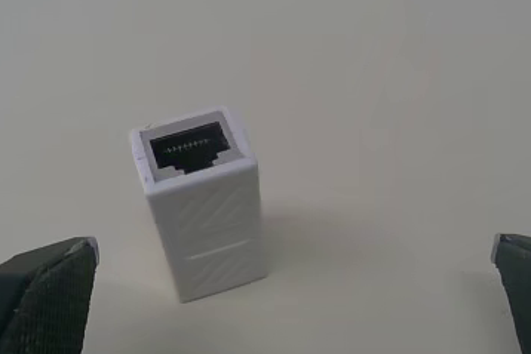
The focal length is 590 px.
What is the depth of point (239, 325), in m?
0.118
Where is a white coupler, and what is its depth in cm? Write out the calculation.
Pixel: (199, 200)
Edge pixels: (154, 218), (258, 186)
Apparent size = √((258 − 154)² + (218 − 186)²) = 109 px
Physical size ≈ 1.9 cm
Distance from the camera = focal length × physical size / apparent size = 590 × 1.9 / 109 = 10.3 cm
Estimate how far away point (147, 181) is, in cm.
9.7
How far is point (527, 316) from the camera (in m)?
0.089
